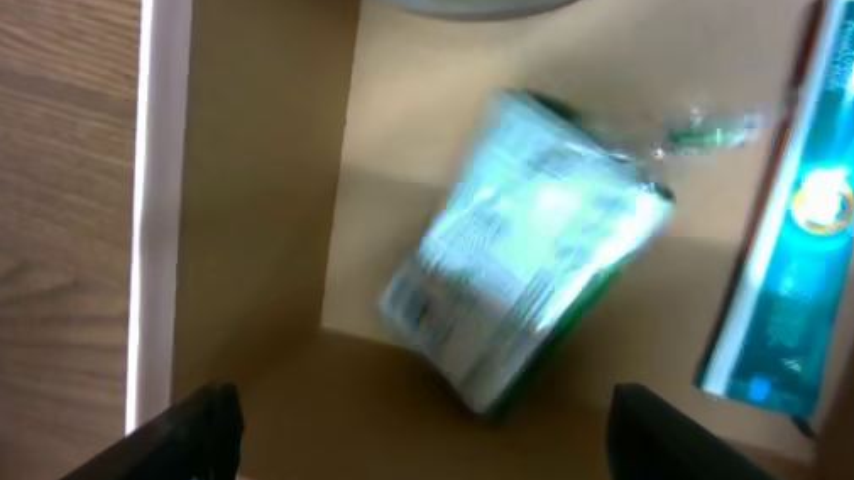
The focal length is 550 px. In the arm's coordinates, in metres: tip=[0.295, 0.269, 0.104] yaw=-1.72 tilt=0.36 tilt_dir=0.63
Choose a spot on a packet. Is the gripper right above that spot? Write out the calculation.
Packet: pixel (530, 257)
Spot straight below the gripper: (482, 281)
Gap right in the image ≈ 0.015 m
Gap up in the image ≈ 0.009 m
Image right, in the arm's axes = (cos(yaw), sin(yaw)) = (cos(-1.72), sin(-1.72)) = (-0.149, -0.989)
Image up, in the arm's axes = (-sin(yaw), cos(yaw)) = (0.989, -0.149)
Move = gap right · image right + gap up · image up = 0.015 · (-0.149, -0.989) + 0.009 · (0.989, -0.149) = (0.007, -0.016) m
New position = tip + move = (0.295, 0.269) + (0.007, -0.016) = (0.302, 0.253) m
Length of the move = √(0.007² + (-0.016)²) = 0.017 m
Lined up (within 0.02 m)? 0.017 < 0.02, so yes
